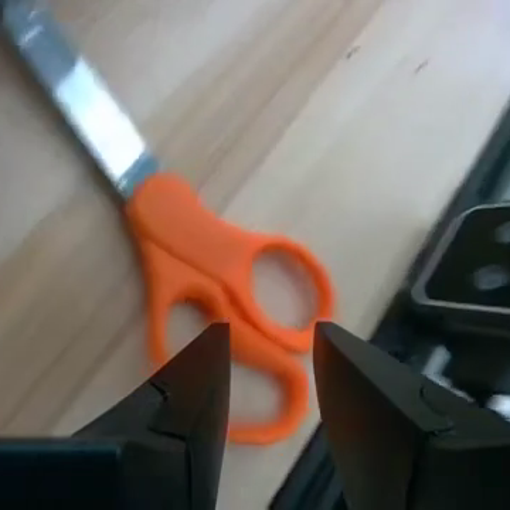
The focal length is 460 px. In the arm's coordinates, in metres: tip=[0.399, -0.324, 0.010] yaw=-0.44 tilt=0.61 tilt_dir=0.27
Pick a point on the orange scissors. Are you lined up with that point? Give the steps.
Orange scissors: at (217, 289)
Going straight down, the gripper lands at: (242, 331)
Error right in the picture ≈ -0.008 m
Error up in the picture ≈ 0.012 m
Picture right, in the arm's axes = (cos(yaw), sin(yaw)) = (cos(-0.44), sin(-0.44)) = (0.905, -0.426)
Picture up, in the arm's axes = (-sin(yaw), cos(yaw)) = (0.426, 0.905)
Move = error right · picture right + error up · picture up = -0.008 · (0.905, -0.426) + 0.012 · (0.426, 0.905) = (-0.002, 0.014) m
New position = tip + move = (0.399, -0.324) + (-0.002, 0.014) = (0.397, -0.310) m
Length of the move = √((-0.002)² + 0.014²) = 0.014 m
Lined up (within 0.02 m)? 0.014 < 0.02, so yes
